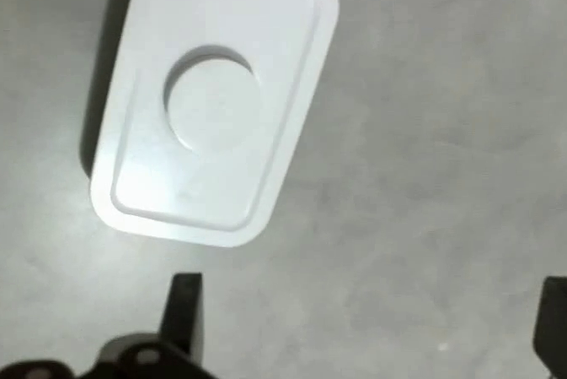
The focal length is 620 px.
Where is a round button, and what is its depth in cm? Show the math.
Pixel: (212, 95)
Opposite edges: (167, 112), (261, 96)
Size in pixels = sqrt((261 - 167)^2 + (112 - 96)^2) = 95 px
Real size ≈ 5.4 cm
Depth = focal length * real size / size in pixels = 620 * 5.4 / 95 = 35.2 cm
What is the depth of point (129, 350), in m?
0.115
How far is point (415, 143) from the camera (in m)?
0.407
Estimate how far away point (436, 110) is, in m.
0.401
